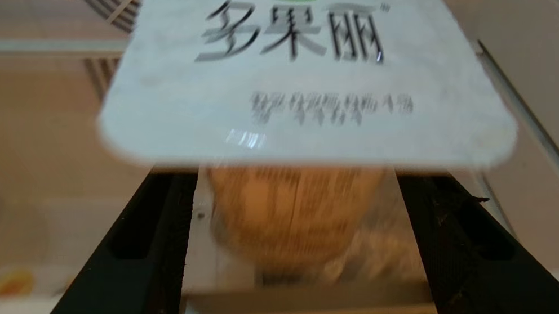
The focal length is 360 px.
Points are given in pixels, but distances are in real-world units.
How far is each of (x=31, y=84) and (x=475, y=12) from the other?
34.4 centimetres

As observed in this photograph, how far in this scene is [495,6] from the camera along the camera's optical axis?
27.4 cm

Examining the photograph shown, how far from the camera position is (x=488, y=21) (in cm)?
28.3

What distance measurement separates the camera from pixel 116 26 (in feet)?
0.852

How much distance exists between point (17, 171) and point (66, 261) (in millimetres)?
93

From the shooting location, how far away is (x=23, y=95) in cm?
27.6

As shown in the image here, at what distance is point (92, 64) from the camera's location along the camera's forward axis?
0.265m

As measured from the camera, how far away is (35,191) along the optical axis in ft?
1.072

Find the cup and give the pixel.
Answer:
[301,136]

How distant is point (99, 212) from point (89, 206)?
1.2cm

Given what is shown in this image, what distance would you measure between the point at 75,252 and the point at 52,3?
0.652 feet

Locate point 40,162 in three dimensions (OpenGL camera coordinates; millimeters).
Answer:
(-210, -5, -315)

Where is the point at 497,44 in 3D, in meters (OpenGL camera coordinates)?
(0.158, 0.082, -0.274)

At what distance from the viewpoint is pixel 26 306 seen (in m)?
0.151

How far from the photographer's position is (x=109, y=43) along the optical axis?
26.3 cm
